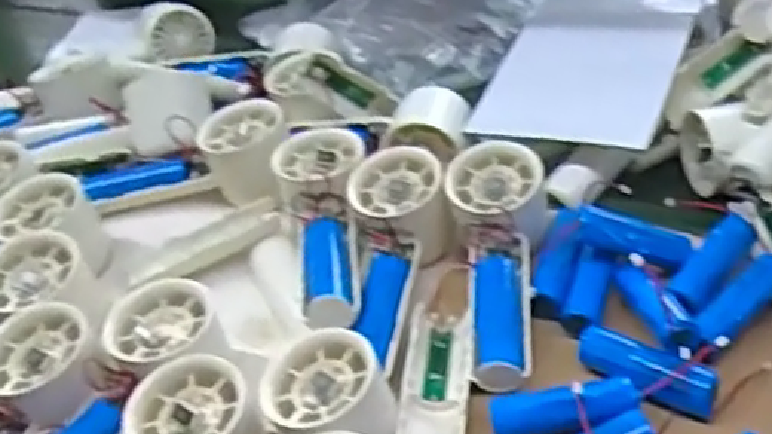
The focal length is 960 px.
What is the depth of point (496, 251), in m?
0.52
